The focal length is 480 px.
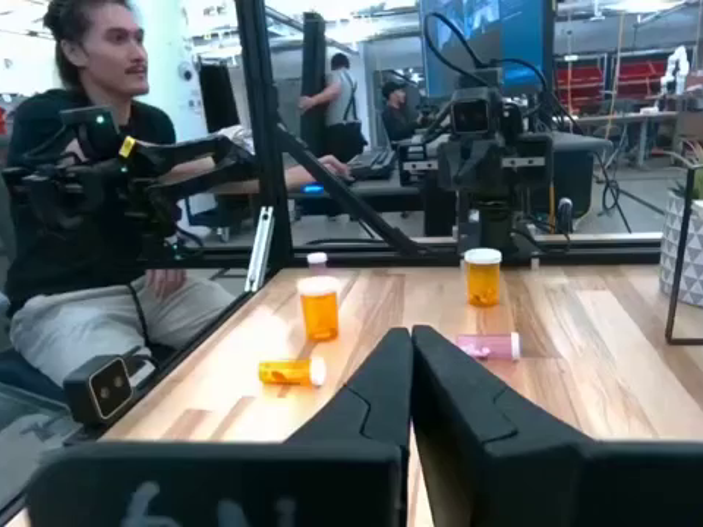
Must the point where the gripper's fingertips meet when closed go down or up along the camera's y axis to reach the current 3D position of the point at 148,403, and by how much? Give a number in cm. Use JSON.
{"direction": "down", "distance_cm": 11.5}

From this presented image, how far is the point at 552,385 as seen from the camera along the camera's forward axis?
0.427m

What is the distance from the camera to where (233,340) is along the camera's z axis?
577 mm

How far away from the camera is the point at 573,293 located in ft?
2.039

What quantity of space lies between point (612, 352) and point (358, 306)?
0.309 meters

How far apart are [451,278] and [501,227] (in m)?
0.110

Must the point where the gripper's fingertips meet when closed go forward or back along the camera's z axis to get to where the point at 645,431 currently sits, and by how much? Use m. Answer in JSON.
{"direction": "forward", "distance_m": 0.250}

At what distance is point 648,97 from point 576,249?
4386mm

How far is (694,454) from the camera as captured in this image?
0.110 ft

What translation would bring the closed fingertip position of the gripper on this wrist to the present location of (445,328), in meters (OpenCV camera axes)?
(0.097, 0.058, 0.448)

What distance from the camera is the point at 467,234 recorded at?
0.805m

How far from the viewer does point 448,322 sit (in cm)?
57.3

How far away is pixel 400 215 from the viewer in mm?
1252

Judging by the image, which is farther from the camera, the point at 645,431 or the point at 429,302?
the point at 429,302

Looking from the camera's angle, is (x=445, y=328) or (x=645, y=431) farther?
(x=445, y=328)

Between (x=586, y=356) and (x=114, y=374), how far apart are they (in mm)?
451

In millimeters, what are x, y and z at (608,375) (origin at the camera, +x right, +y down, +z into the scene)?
(240, 104, 433)

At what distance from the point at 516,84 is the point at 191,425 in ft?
2.937

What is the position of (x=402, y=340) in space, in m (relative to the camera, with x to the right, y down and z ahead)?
(0.010, 0.015, 0.095)

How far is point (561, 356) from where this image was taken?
0.475m

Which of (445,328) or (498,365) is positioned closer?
(498,365)

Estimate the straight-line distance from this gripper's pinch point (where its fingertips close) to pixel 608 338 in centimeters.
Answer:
47.3

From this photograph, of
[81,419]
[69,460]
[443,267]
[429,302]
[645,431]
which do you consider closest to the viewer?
[69,460]

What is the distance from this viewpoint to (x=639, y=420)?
1.216ft

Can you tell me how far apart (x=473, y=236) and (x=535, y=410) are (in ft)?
2.471

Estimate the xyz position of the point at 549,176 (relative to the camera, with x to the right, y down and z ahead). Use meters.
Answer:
(0.233, -0.102, 0.549)

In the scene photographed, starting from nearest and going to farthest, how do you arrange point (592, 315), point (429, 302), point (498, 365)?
1. point (498, 365)
2. point (592, 315)
3. point (429, 302)
